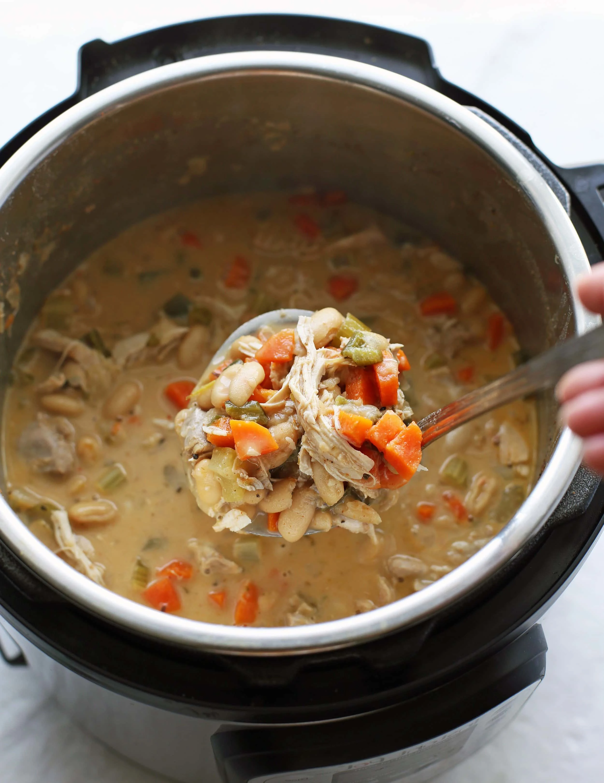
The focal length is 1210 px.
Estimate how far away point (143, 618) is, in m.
0.270
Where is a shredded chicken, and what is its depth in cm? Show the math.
Pixel: (322, 419)
Edge pixels: (300, 315), (364, 494)
Size in pixels = √((364 − 300)² + (494 − 315)²) = 190 px
True size ≈ 4.8 cm
Depth = focal length × true size / size in pixels = 1210 × 4.8 / 190 = 30.6 cm
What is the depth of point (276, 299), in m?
0.389
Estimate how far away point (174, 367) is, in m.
0.377
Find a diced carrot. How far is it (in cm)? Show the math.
Pixel: (405, 451)
Edge pixels: (400, 475), (412, 421)
Size in pixels = √((412 − 400)² + (475 − 421)²) = 55 px
True size ≈ 1.4 cm
Depth = focal length × true size / size in pixels = 1210 × 1.4 / 55 = 30.8 cm
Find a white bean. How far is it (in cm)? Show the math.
Pixel: (298, 514)
Edge pixels: (285, 540), (310, 487)
Size in pixels = √((310 − 285)² + (540 − 487)²) = 59 px
True size ≈ 1.5 cm
Depth = focal length × true size / size in pixels = 1210 × 1.5 / 59 = 30.8 cm
